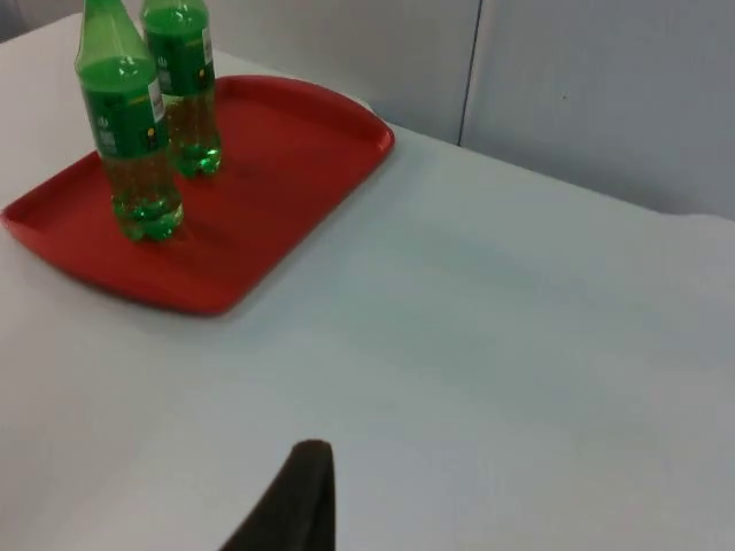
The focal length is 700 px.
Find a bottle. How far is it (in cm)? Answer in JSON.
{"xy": [116, 68], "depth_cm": 54.3}
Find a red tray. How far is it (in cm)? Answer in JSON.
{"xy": [302, 144], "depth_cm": 78.8}
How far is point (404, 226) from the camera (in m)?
0.69
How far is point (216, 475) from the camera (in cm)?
47.8
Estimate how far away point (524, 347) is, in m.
0.58
